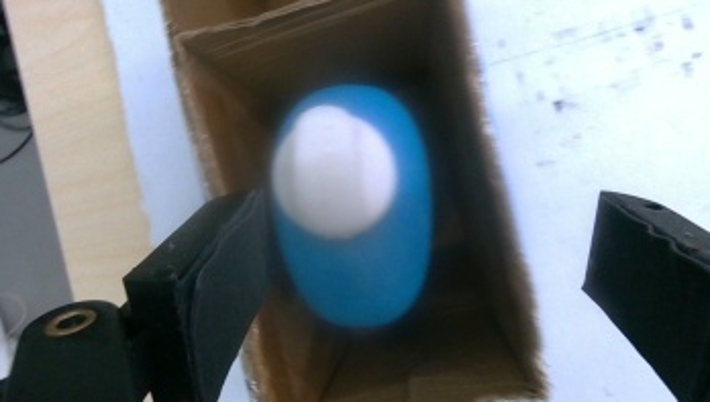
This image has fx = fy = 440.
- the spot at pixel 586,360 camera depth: 28.4 centimeters
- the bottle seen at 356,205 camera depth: 11.4 centimeters
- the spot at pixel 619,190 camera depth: 28.4 centimeters
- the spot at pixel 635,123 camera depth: 28.5 centimeters
